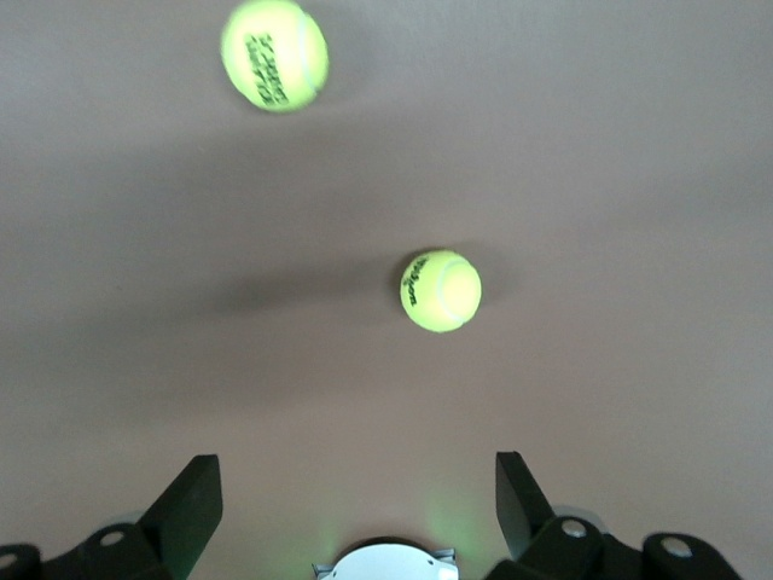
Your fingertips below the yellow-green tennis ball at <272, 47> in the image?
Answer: Yes.
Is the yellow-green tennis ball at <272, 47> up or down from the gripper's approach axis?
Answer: It's up.
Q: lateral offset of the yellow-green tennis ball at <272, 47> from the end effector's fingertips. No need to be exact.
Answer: Best guess: 6 centimeters to the left.
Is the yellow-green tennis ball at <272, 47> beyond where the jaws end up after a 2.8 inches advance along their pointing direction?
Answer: yes
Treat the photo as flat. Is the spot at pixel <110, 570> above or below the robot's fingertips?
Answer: In the photo, the spot at pixel <110, 570> is below the robot's fingertips.
